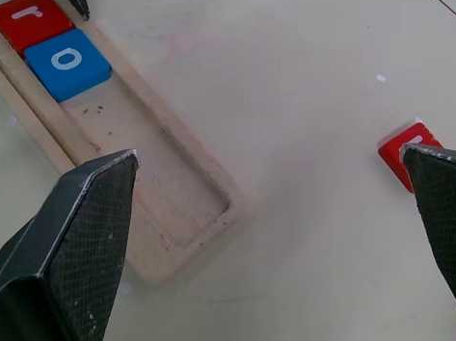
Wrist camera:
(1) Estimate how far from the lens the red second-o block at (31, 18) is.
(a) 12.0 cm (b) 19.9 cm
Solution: (b)
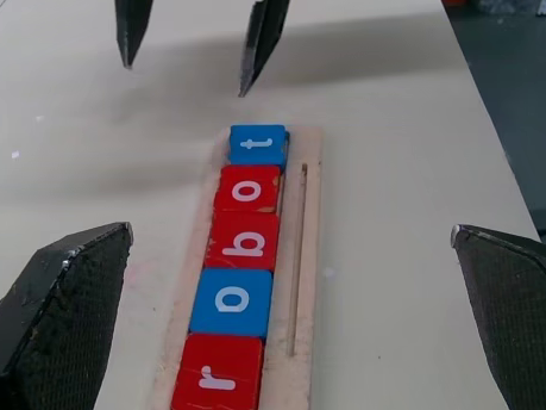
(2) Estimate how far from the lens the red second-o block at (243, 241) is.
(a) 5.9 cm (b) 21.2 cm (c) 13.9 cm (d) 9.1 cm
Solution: (b)
